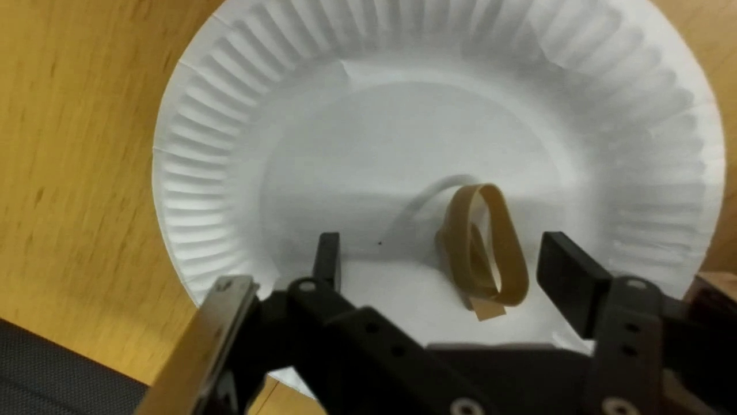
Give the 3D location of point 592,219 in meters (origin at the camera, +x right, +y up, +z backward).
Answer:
(0.091, -0.004, -0.172)

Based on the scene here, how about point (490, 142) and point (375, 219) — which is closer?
point (490, 142)

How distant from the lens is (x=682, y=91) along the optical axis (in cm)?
13.7

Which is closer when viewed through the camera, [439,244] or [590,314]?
[590,314]

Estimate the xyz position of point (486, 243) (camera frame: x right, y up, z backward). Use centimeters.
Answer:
(5.1, -1.5, -18.2)

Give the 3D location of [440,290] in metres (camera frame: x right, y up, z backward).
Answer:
(0.034, -0.038, -0.197)

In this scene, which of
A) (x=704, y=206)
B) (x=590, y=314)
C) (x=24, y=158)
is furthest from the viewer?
(x=24, y=158)

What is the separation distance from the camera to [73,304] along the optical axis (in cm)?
24.5

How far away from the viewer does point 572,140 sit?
16.0 cm

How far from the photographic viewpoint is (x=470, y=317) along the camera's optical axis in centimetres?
20.0

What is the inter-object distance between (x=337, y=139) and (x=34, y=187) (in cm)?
15.8

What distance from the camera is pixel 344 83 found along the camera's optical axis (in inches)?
6.41

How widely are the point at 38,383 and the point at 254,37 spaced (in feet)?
0.908

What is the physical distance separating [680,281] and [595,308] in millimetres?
62

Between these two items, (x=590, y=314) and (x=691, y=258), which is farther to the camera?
(x=691, y=258)

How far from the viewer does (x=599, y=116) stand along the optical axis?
15.1 cm

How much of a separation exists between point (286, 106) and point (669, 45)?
0.433ft

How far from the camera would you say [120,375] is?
0.269 m

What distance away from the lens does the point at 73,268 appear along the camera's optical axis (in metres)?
0.232

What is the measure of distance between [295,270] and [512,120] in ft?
0.388

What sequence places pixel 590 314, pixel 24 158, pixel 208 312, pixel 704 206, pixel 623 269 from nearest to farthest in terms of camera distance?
1. pixel 208 312
2. pixel 590 314
3. pixel 704 206
4. pixel 623 269
5. pixel 24 158

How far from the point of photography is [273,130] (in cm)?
17.5

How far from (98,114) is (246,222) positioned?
79 millimetres
